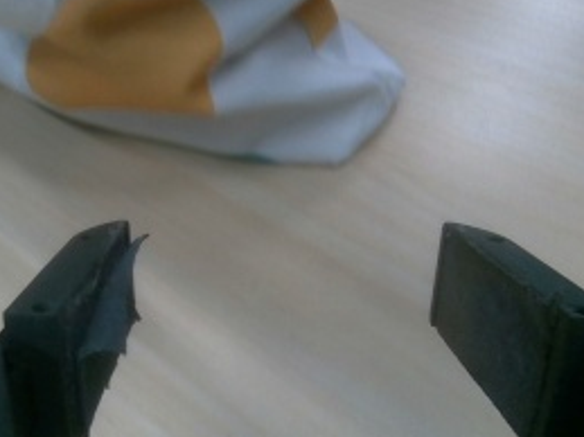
Q1. If I'm looking through this camera, how far away is pixel <393, 21>?
A1. About 0.328 metres.

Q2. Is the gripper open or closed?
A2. It is open.

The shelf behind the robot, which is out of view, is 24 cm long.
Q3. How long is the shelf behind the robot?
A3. The shelf behind the robot is 24 cm long.

Q4. How far away does the point at <156, 50> sit from the point where this was shot?
A4. Roughly 0.182 metres from the viewpoint.

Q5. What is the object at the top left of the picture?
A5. It is a piece of folded fabric, or something made of fabric, in white and orange-brown.

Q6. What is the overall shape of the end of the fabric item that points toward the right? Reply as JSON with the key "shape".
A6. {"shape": "tapered with a blunt, rounded end"}

